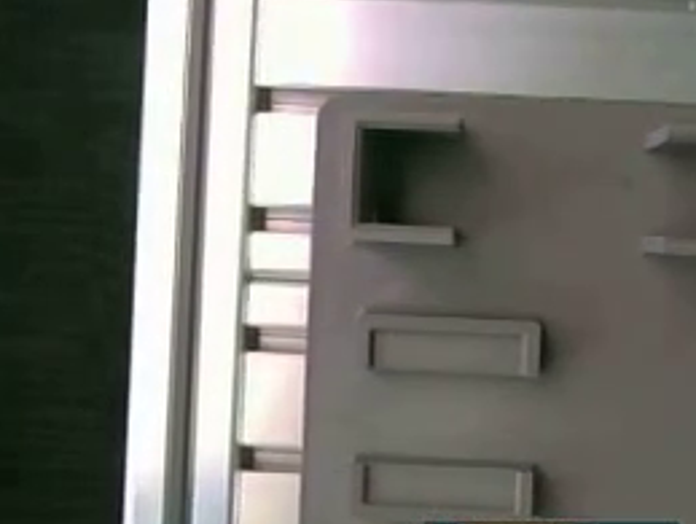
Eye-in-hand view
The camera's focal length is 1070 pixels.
Please report the distance between the lens and the flat grey moulded fixture plate at pixel (654,358).
roughly 33.9 centimeters
distance from camera to point (353,347)?
roughly 34.9 centimeters
Please report the distance between the lens and point (536,514).
roughly 34.4 centimeters
Distance of point (605,275) from the lens?
roughly 33.9 centimeters
